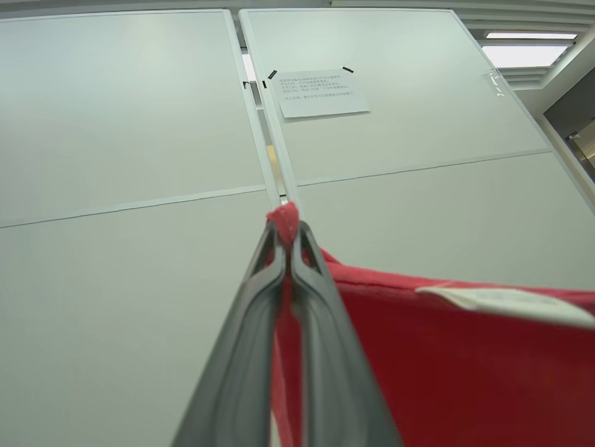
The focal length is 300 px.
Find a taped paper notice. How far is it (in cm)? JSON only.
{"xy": [317, 94], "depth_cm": 91.6}
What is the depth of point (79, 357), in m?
0.588
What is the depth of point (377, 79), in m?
0.955
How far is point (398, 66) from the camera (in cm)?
98.4
